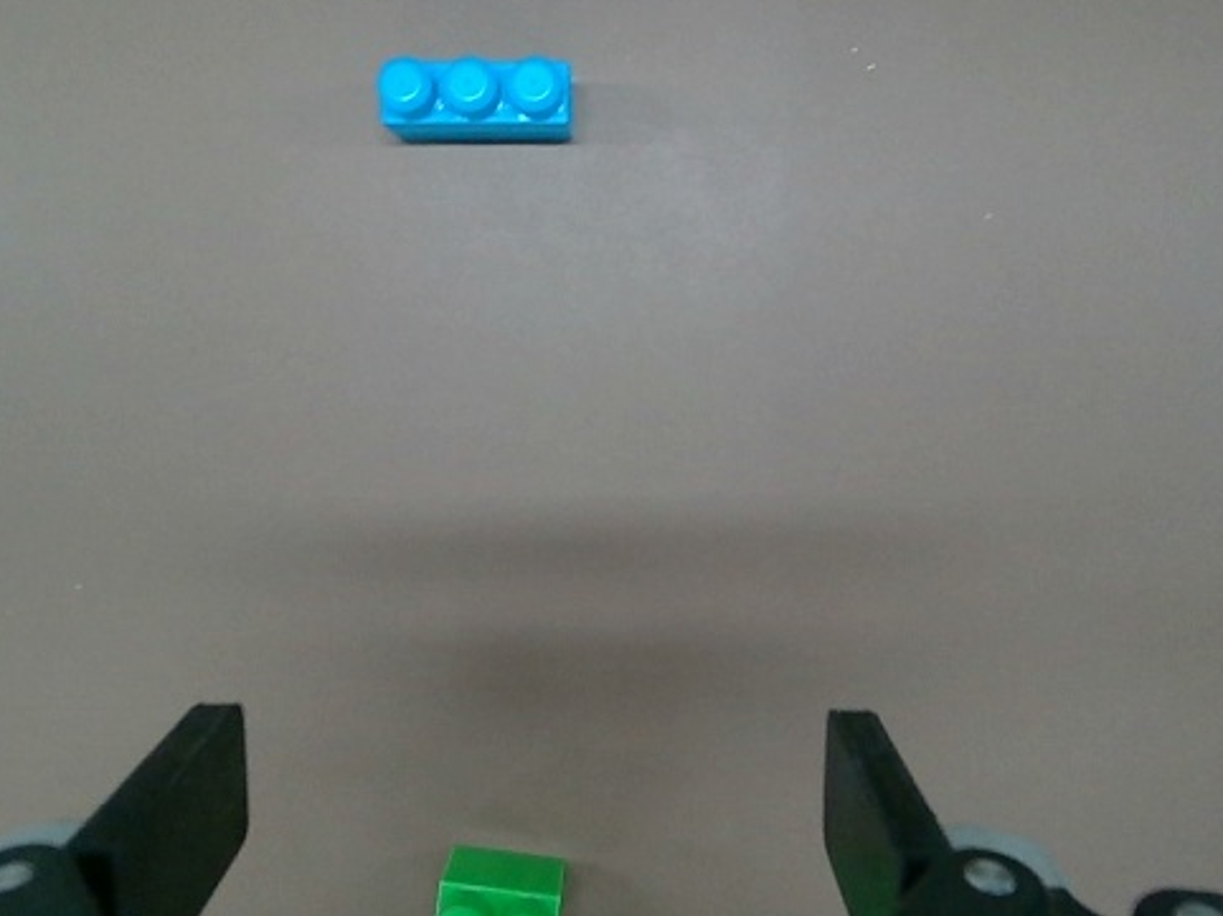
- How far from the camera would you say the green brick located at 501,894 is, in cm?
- about 50.2 centimeters
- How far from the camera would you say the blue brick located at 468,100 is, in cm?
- about 48.2 centimeters
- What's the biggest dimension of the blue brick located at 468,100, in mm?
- about 93 millimeters
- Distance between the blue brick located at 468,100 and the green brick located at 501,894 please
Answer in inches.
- about 15.9 inches
